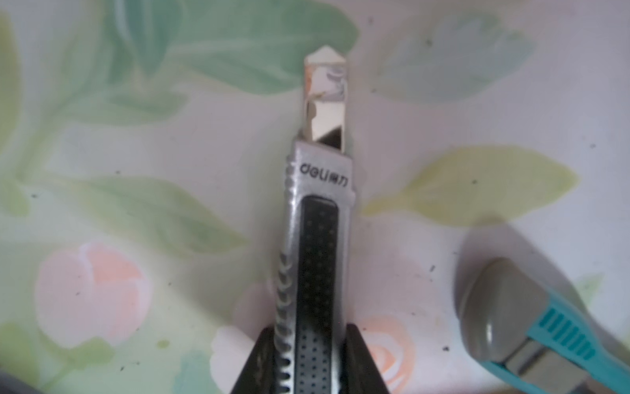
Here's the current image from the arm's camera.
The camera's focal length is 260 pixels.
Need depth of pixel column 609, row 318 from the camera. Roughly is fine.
10 cm
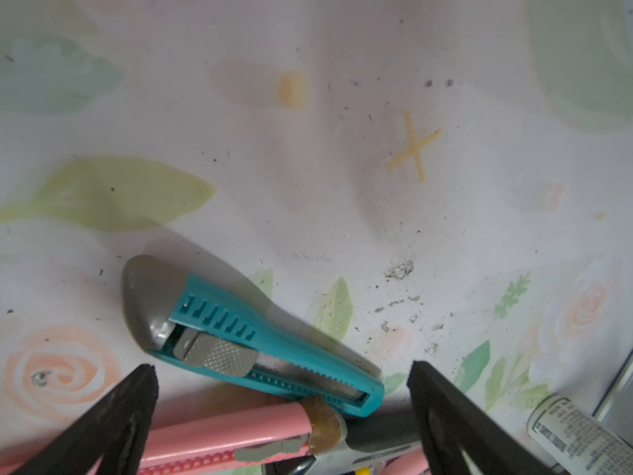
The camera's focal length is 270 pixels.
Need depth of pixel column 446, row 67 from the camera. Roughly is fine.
12 cm
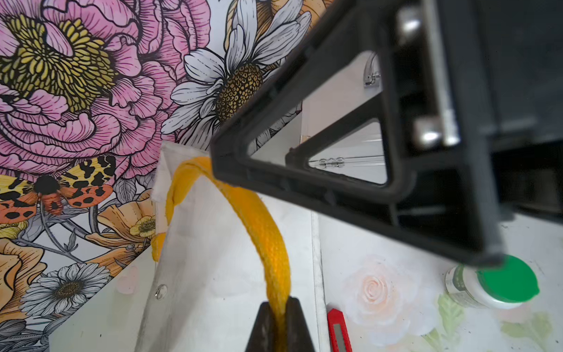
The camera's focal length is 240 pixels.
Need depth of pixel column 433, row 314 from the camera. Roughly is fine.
31 cm
